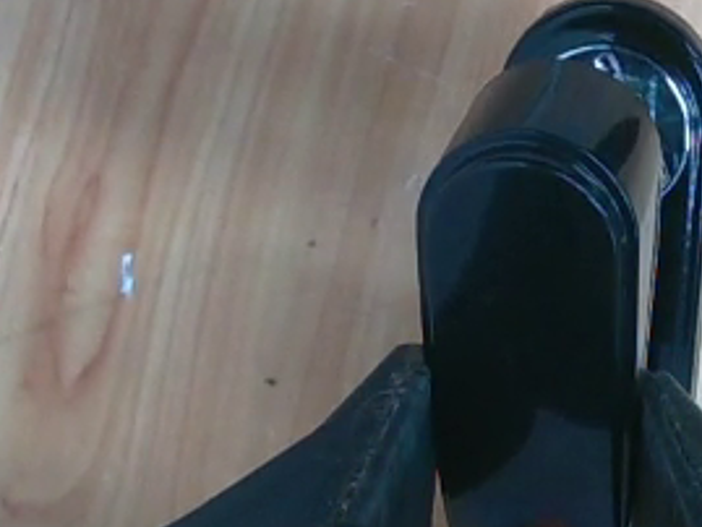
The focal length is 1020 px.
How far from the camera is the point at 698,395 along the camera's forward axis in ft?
0.747

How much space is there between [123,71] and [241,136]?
30 mm

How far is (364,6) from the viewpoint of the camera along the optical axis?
24.2cm

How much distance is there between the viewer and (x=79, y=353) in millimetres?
238

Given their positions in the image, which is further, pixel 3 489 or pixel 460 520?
pixel 3 489

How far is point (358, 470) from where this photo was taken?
101mm

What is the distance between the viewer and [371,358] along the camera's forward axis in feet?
0.766

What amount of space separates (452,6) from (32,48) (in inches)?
3.75

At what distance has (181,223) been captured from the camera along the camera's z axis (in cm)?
23.9

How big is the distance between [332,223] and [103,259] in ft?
0.167

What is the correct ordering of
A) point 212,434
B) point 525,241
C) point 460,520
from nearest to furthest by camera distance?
point 525,241
point 460,520
point 212,434

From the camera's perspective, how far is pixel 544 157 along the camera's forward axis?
0.111m

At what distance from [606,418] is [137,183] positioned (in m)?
0.146

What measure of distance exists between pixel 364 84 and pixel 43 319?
0.288ft

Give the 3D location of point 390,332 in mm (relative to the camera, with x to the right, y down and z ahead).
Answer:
(9, 16, 234)

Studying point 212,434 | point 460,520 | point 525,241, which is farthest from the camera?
point 212,434

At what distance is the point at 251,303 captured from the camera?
0.776ft

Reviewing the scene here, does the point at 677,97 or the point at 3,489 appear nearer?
the point at 677,97

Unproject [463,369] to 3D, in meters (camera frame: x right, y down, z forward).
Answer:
(0.014, 0.013, 0.127)

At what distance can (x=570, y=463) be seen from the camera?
12.7 centimetres

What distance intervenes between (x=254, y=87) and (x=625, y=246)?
0.471 feet

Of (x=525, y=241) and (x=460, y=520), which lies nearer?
(x=525, y=241)

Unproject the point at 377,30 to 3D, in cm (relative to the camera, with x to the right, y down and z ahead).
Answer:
(0.7, -5.4, 24.1)
